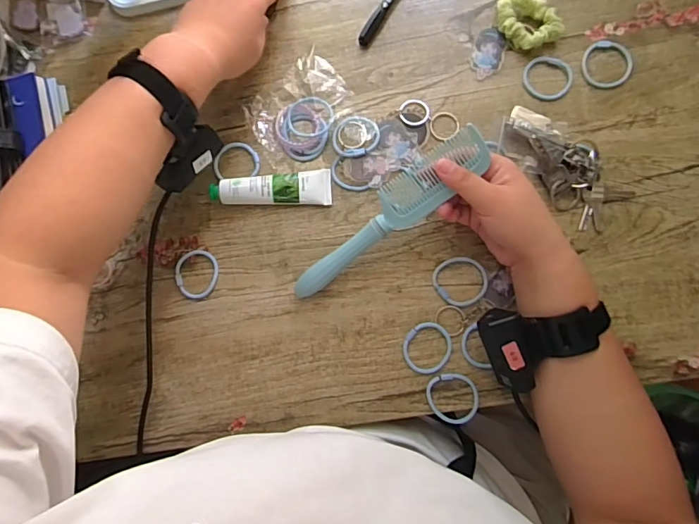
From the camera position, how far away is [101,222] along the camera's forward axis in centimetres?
33.4

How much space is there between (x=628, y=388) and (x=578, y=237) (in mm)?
150

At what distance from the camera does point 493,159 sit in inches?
16.14

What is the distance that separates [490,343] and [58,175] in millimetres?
349

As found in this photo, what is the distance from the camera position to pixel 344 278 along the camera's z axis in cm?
47.1

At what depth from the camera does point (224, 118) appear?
50.2 centimetres

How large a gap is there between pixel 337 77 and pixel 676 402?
0.868 metres

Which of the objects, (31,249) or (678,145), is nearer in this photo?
(31,249)

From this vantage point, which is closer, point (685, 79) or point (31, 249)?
point (31, 249)

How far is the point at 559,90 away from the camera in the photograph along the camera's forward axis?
1.559 feet

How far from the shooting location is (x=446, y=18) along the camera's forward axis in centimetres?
49.9

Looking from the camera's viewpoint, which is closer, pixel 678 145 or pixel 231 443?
pixel 231 443

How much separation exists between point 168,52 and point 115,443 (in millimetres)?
377

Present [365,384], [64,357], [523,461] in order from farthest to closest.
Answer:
[523,461]
[365,384]
[64,357]

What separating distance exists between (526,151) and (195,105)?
316mm

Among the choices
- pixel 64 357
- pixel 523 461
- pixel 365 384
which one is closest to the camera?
pixel 64 357

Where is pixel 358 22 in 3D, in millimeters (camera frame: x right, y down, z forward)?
(10, -259, 503)

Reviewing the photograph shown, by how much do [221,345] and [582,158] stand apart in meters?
0.403

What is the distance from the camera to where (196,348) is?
47.3 centimetres

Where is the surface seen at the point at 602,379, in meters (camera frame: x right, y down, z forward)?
(0.204, 0.095, 0.376)

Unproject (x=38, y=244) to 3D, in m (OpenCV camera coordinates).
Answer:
(-0.198, -0.011, 0.297)

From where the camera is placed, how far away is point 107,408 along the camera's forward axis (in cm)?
47.2

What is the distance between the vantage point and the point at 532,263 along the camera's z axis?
395mm
